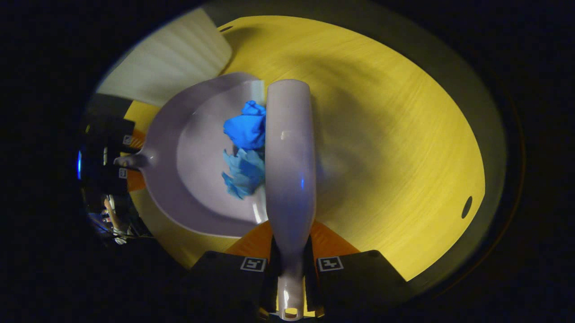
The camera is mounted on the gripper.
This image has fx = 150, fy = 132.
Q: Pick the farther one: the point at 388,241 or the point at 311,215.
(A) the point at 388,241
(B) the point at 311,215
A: (A) the point at 388,241
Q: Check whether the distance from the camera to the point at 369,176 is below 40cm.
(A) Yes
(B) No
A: (A) Yes
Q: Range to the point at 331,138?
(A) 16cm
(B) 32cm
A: (A) 16cm
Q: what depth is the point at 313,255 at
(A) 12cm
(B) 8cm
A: (B) 8cm
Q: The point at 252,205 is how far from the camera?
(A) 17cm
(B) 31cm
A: (A) 17cm
